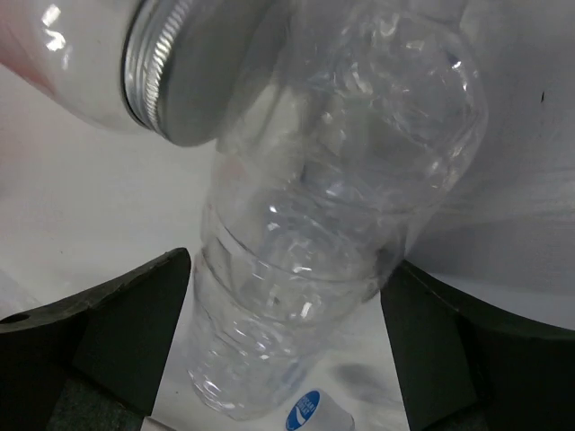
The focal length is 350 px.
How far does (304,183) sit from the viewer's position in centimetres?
12.0

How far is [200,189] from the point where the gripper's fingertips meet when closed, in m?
0.06

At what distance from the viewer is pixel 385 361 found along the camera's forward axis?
0.594ft

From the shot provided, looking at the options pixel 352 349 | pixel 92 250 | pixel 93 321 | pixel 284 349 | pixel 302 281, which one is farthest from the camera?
pixel 92 250

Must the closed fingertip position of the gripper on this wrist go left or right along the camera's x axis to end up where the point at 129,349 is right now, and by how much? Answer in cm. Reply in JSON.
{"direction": "left", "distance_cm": 4.1}

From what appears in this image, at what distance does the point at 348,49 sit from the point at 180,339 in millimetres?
261

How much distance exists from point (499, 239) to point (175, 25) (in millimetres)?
118

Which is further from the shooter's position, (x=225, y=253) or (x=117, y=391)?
(x=225, y=253)

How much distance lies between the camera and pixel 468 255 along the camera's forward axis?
0.426 feet

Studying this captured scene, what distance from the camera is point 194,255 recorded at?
0.21 metres

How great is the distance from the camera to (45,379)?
0.07 meters

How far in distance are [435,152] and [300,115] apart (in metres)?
0.04

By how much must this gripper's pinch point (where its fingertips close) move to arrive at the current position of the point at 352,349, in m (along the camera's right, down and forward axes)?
(0.037, 0.054, 0.040)

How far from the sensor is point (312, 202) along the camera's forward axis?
0.12 metres

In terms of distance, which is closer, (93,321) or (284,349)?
(93,321)

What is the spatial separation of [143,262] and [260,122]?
0.570 ft

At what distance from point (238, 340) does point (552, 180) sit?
0.417 ft

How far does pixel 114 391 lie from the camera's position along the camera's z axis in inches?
3.57

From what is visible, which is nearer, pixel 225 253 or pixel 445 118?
pixel 445 118

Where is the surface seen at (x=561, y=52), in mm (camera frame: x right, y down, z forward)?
(68, -41, 89)

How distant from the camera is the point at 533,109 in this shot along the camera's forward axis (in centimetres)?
9.8

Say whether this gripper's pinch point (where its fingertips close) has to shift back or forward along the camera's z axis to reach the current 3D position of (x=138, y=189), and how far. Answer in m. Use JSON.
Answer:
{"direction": "forward", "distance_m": 0.060}

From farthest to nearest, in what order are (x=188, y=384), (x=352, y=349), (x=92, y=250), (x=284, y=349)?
(x=188, y=384) > (x=92, y=250) > (x=352, y=349) > (x=284, y=349)

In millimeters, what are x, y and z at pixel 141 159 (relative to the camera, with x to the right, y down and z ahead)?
(-85, -29, 193)

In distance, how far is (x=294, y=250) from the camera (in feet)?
0.41

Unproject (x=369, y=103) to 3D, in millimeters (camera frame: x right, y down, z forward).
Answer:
(23, -34, 110)

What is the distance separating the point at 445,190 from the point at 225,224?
0.265 feet
